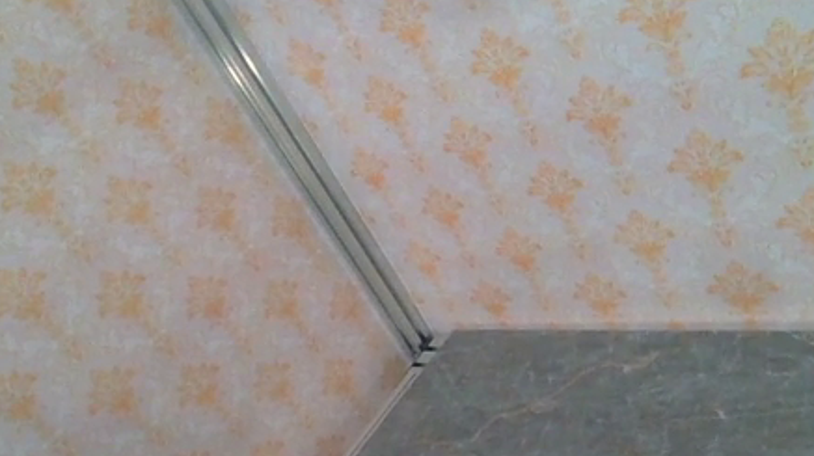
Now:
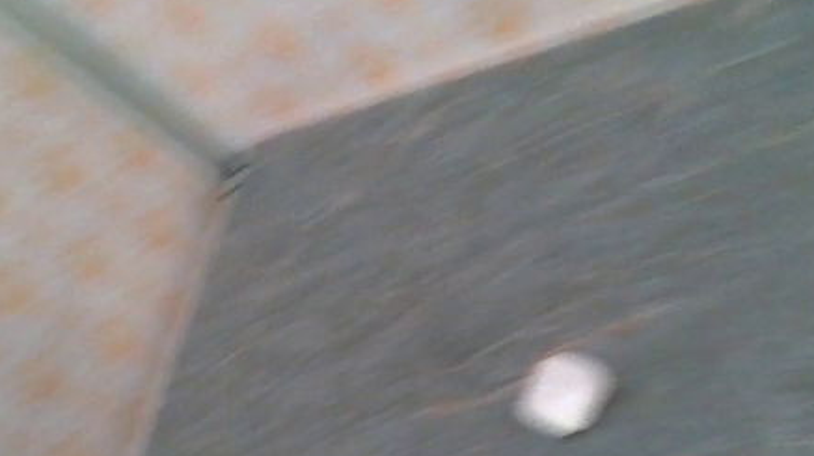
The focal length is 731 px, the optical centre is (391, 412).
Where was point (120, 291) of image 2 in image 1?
[289, 419]
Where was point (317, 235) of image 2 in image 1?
[506, 428]
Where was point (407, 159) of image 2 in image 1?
[616, 386]
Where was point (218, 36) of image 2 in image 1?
[468, 235]
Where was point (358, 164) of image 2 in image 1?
[562, 377]
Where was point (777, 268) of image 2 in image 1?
out of view
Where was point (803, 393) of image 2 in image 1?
out of view
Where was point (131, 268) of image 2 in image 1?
[306, 403]
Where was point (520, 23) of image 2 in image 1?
[762, 302]
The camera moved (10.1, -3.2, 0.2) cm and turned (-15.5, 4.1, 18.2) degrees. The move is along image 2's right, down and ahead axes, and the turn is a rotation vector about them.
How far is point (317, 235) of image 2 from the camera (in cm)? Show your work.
Same point in image 1: (506, 428)
Lens distortion: small
Corrected for the turn = (506, 428) rotated by (15.5, -4.1, -18.2) degrees = (424, 200)
Shift in x = 424 - 317 = 107 px
Pixels from centre = 424 - 391 = 33 px
Depth = (focal length * move right - pixels from centre * move ahead) / shift = (731 * 10.1 - 33 * 0.2) / 107 = (7383.1 - 6.6) / 107 = 7376.5 / 107 = 68.9 cm
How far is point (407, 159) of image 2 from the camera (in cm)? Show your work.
Same point in image 1: (616, 386)
Lens distortion: small
Corrected for the turn = (616, 386) rotated by (15.5, -4.1, -18.2) degrees = (520, 121)
Shift in x = 520 - 407 = 113 px
Pixels from centre = 520 - 391 = 129 px
Depth = (focal length * move right - pixels from centre * move ahead) / shift = (731 * 10.1 - 129 * 0.2) / 113 = (7383.1 - 25.8) / 113 = 7357.3 / 113 = 65.1 cm
